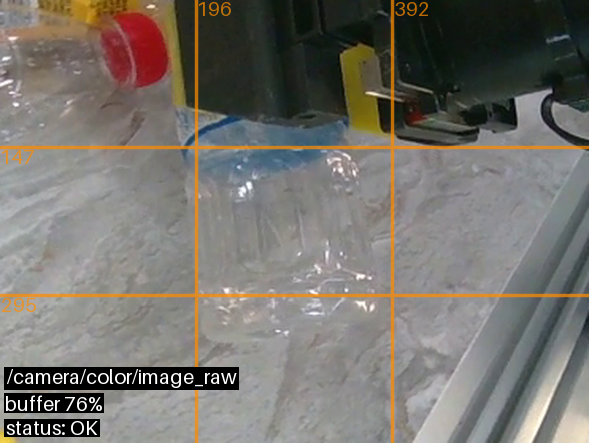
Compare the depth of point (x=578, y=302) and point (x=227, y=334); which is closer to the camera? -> Point (x=227, y=334) is closest.
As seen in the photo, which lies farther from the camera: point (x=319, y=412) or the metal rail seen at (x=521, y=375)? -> That would be the metal rail seen at (x=521, y=375).
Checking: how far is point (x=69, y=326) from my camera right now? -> Maybe 24.5 centimeters.
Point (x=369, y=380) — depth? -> Close to 28.2 centimeters.
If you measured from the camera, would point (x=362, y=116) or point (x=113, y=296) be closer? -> Point (x=362, y=116) sits closer.
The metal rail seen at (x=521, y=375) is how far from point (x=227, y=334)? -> They're about 15.8 centimeters apart.
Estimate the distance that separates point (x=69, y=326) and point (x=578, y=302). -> Looks like 28.2 centimeters.
